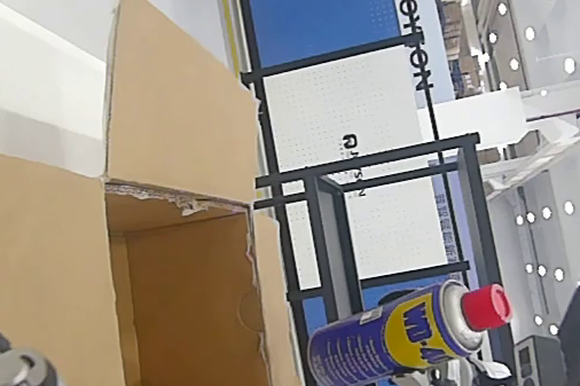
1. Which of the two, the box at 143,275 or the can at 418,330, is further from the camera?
The box sits farther back.
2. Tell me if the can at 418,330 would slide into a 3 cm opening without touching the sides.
no
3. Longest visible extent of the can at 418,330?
Around 18.9 cm, longest side.
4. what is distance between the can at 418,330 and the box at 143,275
Around 33.6 cm, point to point.
